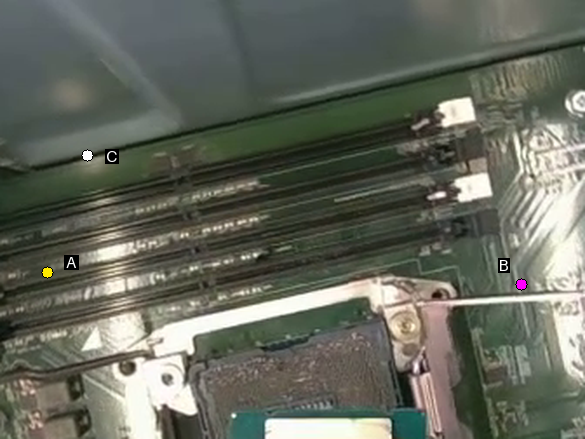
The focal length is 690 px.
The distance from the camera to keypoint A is two hundred one millimetres.
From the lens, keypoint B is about two hundred two millimetres away.
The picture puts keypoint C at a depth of two hundred four millimetres.
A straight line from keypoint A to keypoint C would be thirty-six millimetres long.
